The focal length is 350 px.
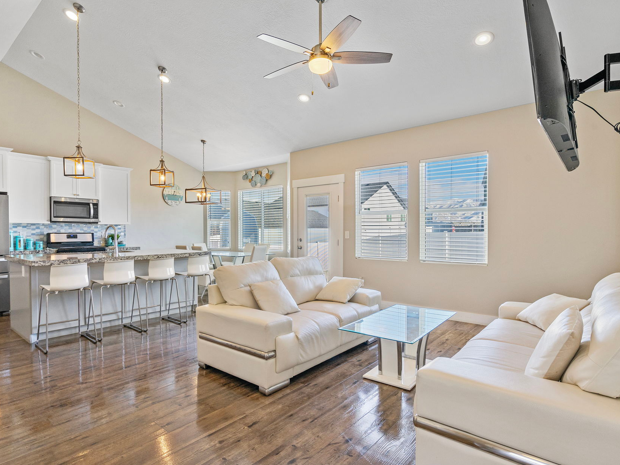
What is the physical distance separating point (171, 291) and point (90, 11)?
352 centimetres

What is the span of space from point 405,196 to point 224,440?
162 inches

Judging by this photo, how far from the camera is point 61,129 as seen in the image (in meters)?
5.98

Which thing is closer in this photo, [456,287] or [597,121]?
[597,121]

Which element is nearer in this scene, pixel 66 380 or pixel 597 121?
pixel 66 380

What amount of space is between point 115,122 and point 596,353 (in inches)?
298

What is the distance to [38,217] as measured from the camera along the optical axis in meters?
5.54

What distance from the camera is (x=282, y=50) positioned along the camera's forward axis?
4008 mm

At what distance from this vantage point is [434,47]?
3.61m

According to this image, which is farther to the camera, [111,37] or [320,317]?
[111,37]

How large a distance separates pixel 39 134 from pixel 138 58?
260 centimetres

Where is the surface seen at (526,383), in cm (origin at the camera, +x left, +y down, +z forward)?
(-91, 64, 153)

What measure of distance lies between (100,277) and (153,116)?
330 centimetres

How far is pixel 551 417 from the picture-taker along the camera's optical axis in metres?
1.38

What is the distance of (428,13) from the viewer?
3.21m

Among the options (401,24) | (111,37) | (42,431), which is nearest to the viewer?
(42,431)

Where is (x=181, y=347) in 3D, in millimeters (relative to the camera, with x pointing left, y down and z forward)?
(1342, 1193, 3588)

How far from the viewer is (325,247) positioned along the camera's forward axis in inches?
239

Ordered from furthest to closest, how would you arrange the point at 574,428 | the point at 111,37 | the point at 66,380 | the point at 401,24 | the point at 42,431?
1. the point at 111,37
2. the point at 401,24
3. the point at 66,380
4. the point at 42,431
5. the point at 574,428

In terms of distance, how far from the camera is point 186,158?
7.70 m

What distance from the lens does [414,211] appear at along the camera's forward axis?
5131mm

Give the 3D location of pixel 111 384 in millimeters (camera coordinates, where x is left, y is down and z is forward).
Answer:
(1570, 1198, 2685)

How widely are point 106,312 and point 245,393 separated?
103 inches
